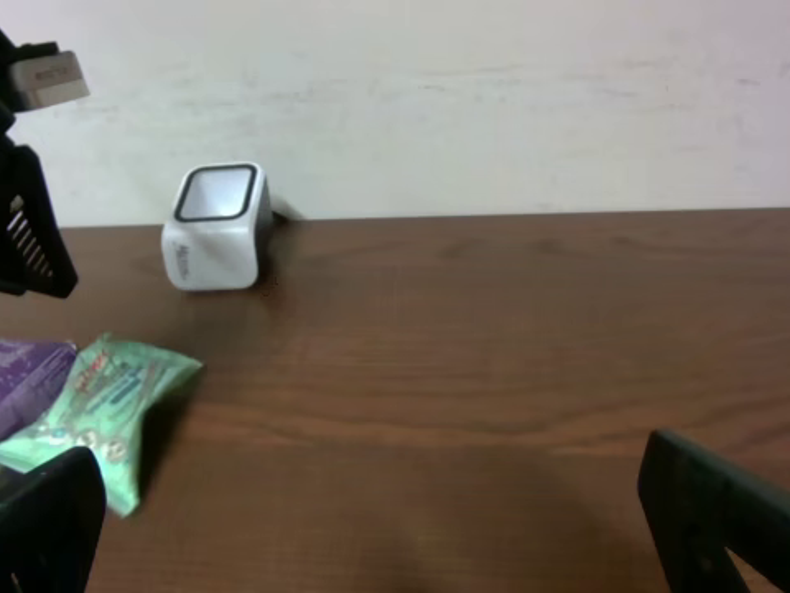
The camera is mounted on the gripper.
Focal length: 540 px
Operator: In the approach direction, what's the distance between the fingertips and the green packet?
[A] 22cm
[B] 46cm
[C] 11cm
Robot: [A] 22cm
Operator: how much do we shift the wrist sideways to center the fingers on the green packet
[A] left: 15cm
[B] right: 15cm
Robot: [A] left: 15cm
